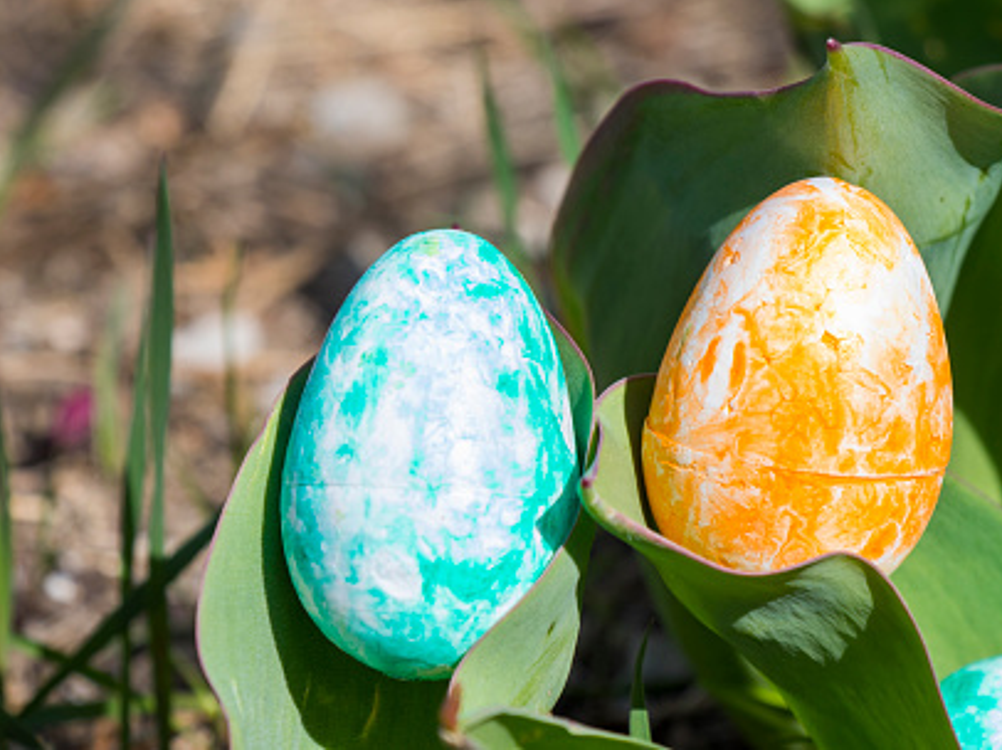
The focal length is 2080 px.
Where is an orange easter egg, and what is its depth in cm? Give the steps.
Pixel: (805, 391)
Edge pixels: (761, 568), (845, 183)
Size in the image = sqrt((845 - 761)^2 + (568 - 183)^2) = 394 px
True size ≈ 4.9 cm
Depth = focal length * true size / size in the image = 2080 * 4.9 / 394 = 25.9 cm
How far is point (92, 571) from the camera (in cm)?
43.2
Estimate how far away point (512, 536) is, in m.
0.263
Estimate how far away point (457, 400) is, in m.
0.262
